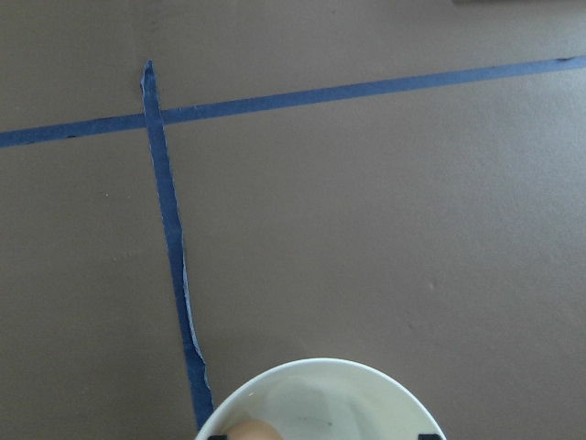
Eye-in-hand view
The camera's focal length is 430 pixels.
3D dist the surface at 280,105 to the surface at 526,362:
8.5 inches
the surface at 439,77 depth:
11.8 inches
distance from the surface at 439,77 to the surface at 320,330:
7.7 inches
estimated depth of the surface at 280,105:
10.8 inches
the surface at 320,330 distance from viewpoint:
9.4 inches
